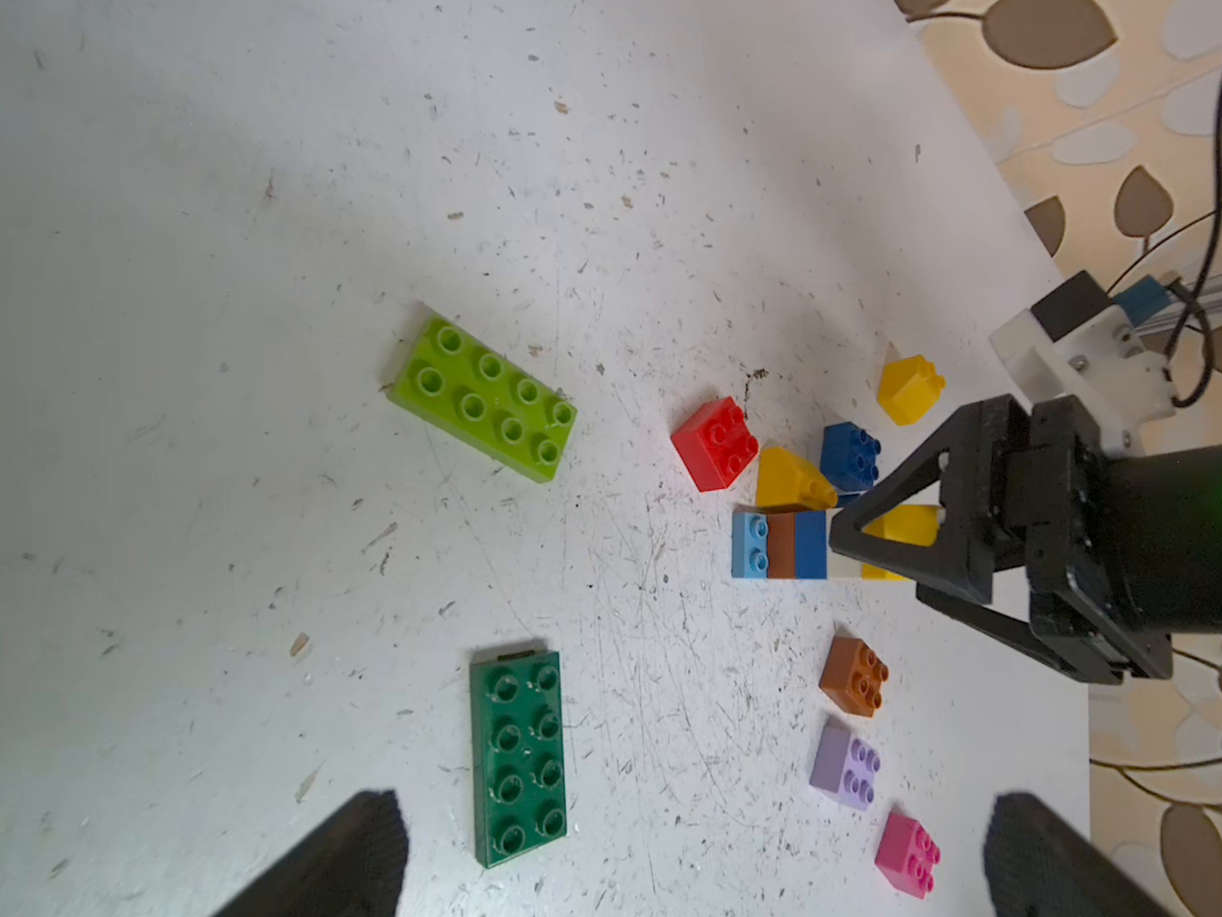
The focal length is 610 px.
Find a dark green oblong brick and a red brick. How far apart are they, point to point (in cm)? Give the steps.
Dark green oblong brick: at (519, 756), depth ≈ 21.6 cm
Red brick: at (714, 443), depth ≈ 28.4 cm
Offset in the image plane ≈ 13.0 cm
Depth offset = 28.4 − 21.6 = 6.8 cm
Total distance = √(offset in the image plane² + depth offset²) = √(13.0² + 6.8²) = 14.7 cm
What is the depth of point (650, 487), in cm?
28.2
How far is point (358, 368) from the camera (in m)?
0.202
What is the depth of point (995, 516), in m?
0.211
